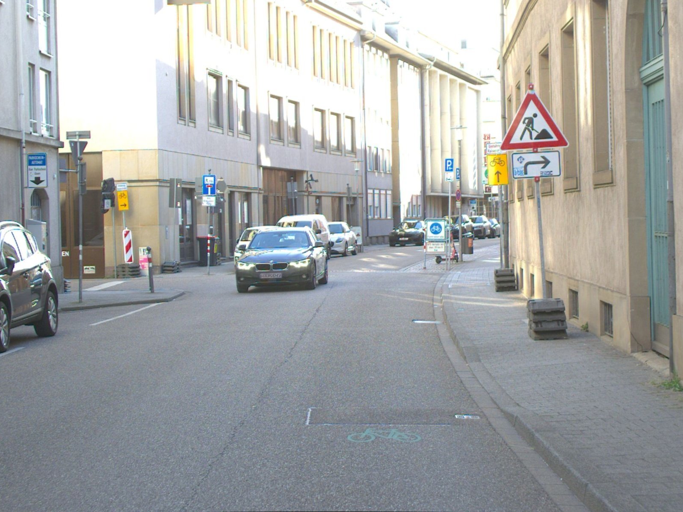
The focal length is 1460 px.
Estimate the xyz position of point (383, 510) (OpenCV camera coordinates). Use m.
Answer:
(0.22, 1.36, 7.85)

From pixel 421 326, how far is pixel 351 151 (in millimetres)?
54556

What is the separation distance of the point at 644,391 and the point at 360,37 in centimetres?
6738

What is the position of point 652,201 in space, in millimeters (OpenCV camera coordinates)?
(3173, -552, 14976)

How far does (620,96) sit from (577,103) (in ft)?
9.49

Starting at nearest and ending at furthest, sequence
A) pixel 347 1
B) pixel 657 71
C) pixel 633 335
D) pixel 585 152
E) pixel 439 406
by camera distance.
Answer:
pixel 439 406, pixel 657 71, pixel 633 335, pixel 585 152, pixel 347 1

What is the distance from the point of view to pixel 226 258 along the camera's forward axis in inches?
2034

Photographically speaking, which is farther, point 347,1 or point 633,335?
point 347,1

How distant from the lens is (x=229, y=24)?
182 ft

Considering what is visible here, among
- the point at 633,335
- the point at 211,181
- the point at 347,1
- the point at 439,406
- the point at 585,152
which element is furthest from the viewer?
the point at 347,1

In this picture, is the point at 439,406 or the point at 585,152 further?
the point at 585,152

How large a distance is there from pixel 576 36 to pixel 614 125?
319cm

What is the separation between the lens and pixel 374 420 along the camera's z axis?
1132cm

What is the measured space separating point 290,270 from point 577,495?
79.8 feet

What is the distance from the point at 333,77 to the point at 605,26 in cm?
5591

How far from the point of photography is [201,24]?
50.8 metres

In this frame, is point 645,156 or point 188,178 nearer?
point 645,156

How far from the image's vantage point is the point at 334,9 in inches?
2869

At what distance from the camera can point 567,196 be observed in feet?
70.4

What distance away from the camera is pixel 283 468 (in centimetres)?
921

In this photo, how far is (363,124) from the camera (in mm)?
79103

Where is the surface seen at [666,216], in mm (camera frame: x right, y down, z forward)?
(3297, -401, 14903)

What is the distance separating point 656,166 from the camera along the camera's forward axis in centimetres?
1497
